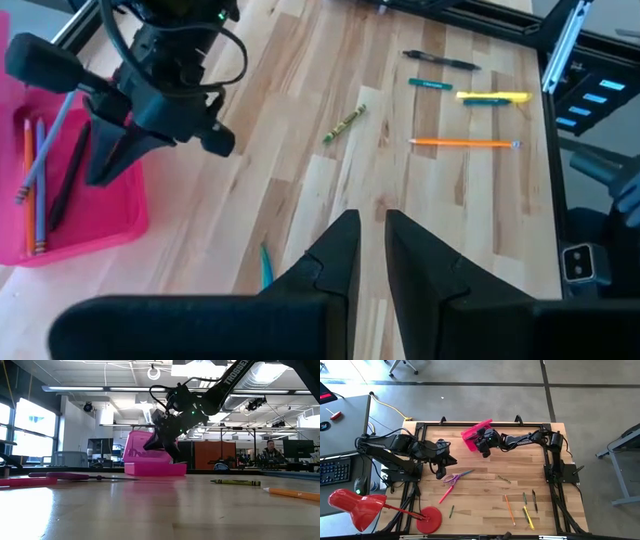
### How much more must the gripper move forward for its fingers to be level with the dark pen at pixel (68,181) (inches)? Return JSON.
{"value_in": 11.0}

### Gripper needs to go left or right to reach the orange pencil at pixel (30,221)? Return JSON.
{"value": "left"}

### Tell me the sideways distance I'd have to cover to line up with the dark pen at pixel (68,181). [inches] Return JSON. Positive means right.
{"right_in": -13.2}

